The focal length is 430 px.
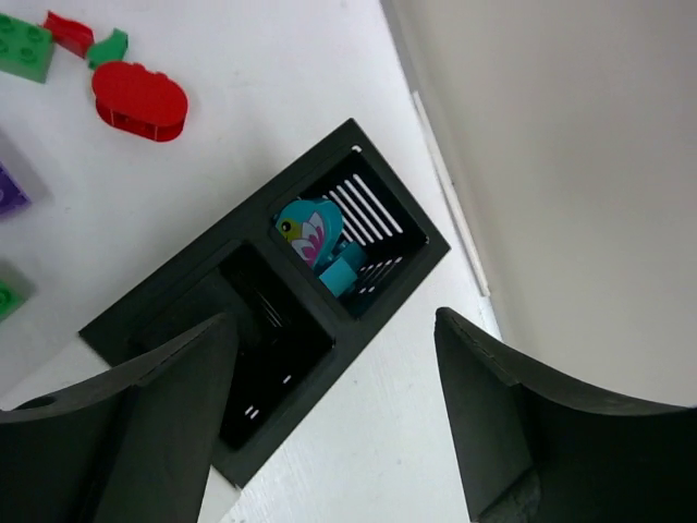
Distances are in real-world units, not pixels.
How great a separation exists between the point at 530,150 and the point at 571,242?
0.303ft

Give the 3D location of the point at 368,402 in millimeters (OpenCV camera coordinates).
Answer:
(16, 124, 385)

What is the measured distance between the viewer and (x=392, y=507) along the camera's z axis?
1.253 ft

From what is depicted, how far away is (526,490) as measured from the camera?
7.4 cm

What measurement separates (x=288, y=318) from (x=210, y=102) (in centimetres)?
21.1

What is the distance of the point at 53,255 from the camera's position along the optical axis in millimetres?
293

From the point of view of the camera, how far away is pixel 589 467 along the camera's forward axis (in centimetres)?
5.5

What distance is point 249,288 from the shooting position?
1.010 feet

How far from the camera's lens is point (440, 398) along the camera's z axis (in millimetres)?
421

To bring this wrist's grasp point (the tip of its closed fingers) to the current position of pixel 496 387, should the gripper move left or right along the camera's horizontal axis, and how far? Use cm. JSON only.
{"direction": "right", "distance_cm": 3.5}

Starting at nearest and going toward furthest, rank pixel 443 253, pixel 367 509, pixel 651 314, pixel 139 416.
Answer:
pixel 139 416, pixel 443 253, pixel 651 314, pixel 367 509

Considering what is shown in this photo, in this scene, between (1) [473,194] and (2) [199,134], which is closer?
(2) [199,134]

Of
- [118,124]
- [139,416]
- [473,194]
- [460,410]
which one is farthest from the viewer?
[473,194]

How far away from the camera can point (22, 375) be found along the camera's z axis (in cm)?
27.7

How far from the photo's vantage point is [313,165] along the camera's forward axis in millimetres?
247

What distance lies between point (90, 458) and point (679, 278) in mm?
385

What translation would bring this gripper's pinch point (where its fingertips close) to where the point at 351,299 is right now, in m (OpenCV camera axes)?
(0.006, 0.003, 0.131)

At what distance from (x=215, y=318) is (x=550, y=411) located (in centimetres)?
10.1

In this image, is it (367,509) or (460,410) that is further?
(367,509)

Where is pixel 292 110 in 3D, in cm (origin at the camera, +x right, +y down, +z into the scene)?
(-5.3, -14.0, 39.0)

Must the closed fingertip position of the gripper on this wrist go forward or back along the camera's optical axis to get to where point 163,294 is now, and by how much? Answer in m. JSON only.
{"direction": "forward", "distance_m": 0.053}

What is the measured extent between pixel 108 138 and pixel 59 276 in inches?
4.20

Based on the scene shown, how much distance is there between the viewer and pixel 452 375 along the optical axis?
4.93 inches

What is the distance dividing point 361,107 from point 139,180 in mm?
218

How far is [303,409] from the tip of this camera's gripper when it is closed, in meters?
0.10

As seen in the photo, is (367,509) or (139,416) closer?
(139,416)

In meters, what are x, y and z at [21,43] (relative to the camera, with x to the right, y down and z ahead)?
(-0.221, -0.148, 0.286)
